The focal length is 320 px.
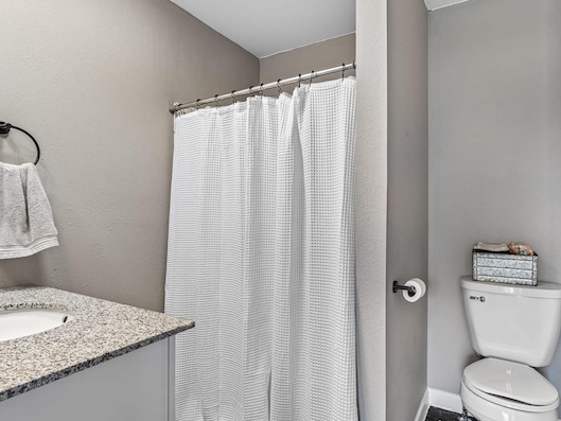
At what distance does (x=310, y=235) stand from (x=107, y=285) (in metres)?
1.05

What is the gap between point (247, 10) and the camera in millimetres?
1993

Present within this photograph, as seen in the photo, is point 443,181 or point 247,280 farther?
point 443,181

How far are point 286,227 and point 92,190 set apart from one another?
0.94 m

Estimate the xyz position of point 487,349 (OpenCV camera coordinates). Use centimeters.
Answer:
(111, 75, 166)

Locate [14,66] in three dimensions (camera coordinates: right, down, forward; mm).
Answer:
(-1044, -568, 1362)

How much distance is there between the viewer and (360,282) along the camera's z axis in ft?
4.20

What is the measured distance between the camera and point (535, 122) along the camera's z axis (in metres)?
1.70

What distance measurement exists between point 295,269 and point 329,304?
224 millimetres

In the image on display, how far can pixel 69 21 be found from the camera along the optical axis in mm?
1521

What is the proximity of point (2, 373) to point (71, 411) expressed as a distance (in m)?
0.15

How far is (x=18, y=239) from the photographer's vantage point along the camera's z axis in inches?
50.2

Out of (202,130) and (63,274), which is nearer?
(63,274)

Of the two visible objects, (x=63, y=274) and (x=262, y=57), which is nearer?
(x=63, y=274)

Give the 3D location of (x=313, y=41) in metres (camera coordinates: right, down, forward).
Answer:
(0.24, -1.21, 2.34)

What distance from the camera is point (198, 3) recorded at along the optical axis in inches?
77.2

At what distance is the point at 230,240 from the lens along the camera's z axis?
66.1 inches

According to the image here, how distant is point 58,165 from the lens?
149cm

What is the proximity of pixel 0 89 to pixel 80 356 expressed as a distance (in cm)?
119

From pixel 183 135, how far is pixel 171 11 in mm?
755

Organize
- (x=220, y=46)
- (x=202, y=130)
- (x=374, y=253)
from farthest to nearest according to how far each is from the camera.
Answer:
1. (x=220, y=46)
2. (x=202, y=130)
3. (x=374, y=253)

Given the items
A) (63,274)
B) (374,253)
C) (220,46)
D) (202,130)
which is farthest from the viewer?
(220,46)

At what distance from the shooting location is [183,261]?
180cm
